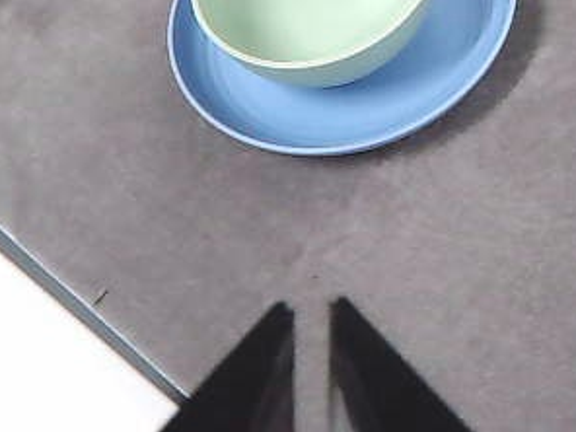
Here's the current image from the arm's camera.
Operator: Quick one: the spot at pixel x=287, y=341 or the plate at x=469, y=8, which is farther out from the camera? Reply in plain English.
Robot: Between the plate at x=469, y=8 and the spot at pixel x=287, y=341, the more distant from the lens is the plate at x=469, y=8.
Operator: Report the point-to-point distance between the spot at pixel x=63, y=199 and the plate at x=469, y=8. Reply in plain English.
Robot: Between the spot at pixel x=63, y=199 and the plate at x=469, y=8, the distance is 25.0 centimeters.
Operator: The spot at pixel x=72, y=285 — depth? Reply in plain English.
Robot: The distance between the lens and the spot at pixel x=72, y=285 is 47.5 centimeters.
